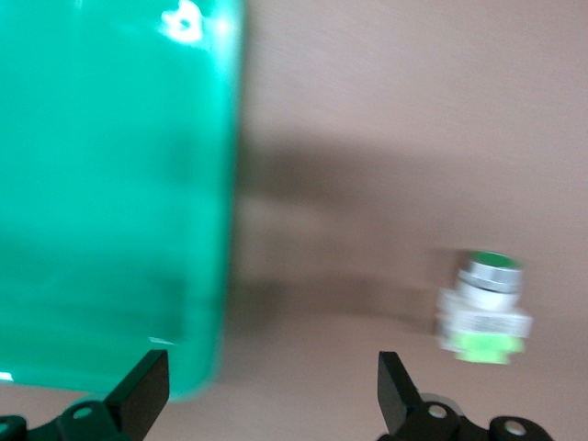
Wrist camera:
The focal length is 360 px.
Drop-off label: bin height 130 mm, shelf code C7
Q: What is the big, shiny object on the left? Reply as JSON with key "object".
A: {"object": "green tray"}
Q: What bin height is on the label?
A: 130 mm
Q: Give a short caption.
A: Robot gripper above a tabletop
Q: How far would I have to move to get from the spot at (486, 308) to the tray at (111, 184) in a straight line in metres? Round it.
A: 0.23
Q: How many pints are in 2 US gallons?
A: 16 US pints
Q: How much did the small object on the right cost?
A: I can't tell its price from the photo.
